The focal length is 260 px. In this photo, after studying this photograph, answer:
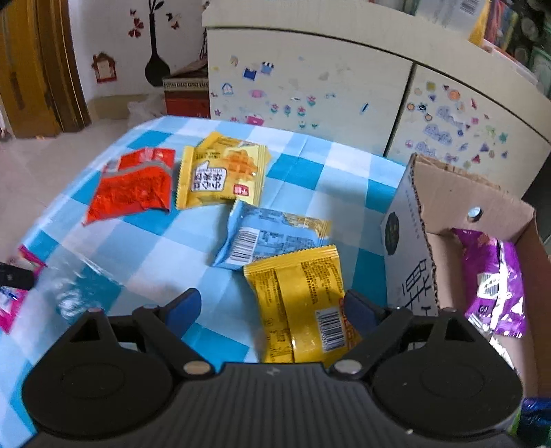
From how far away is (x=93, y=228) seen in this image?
21.6 centimetres

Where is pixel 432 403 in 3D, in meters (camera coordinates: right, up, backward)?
(0.034, -0.037, -0.038)

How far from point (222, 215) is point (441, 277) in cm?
20.9

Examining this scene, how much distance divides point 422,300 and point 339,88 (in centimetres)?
26.7

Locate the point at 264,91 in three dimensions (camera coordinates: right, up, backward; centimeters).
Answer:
(-1.1, 19.1, -31.0)

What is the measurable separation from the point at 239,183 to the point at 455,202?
0.682 feet

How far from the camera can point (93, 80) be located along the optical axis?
84.3 cm

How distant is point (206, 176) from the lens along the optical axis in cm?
23.7

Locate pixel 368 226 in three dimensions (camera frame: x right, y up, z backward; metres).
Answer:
(0.093, 0.006, -0.238)

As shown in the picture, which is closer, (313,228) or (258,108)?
(313,228)

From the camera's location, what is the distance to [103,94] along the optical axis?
2.962ft

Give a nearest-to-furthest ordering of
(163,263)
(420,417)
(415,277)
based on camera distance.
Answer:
(420,417)
(415,277)
(163,263)

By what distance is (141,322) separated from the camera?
0.075m

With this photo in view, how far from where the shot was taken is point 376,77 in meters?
0.252

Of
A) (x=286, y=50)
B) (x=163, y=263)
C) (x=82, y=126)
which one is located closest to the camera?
(x=163, y=263)

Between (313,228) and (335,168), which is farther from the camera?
(335,168)

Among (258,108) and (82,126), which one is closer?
(258,108)

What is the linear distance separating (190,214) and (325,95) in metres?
0.222

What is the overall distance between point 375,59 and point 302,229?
8.89 inches

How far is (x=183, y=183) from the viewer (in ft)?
0.786

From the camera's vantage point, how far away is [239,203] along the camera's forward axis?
224mm

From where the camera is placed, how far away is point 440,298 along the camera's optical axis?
0.177m

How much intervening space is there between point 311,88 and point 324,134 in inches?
2.74
